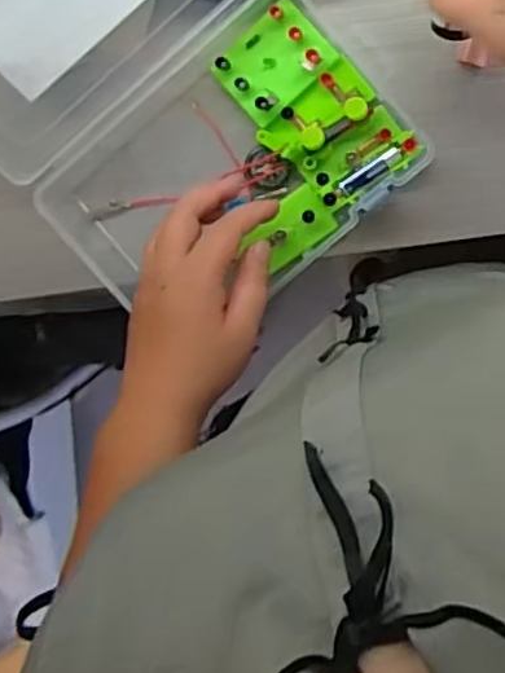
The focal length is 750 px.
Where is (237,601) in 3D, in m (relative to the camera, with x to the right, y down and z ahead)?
(-0.002, 0.084, 0.276)

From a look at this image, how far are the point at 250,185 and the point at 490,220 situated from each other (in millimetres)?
175

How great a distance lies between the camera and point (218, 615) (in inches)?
10.87

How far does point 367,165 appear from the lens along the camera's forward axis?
0.49m

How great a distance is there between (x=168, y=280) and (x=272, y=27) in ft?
0.63

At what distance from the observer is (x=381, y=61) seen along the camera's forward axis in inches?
17.91

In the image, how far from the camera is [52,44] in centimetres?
49.3

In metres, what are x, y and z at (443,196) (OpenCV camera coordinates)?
(0.135, -0.098, 0.513)

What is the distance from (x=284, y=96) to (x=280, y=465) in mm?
289

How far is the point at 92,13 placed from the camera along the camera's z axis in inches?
19.06

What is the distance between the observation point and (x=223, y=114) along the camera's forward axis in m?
0.53

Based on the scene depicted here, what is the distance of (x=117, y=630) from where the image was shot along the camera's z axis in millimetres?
289

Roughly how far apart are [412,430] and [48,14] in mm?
370

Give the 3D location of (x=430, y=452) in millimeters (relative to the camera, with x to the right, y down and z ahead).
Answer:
(59, 37, 255)

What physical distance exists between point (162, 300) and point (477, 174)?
0.24 metres

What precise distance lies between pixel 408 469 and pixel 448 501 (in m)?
0.02

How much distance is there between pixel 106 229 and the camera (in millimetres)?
566

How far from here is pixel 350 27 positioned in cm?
45.3
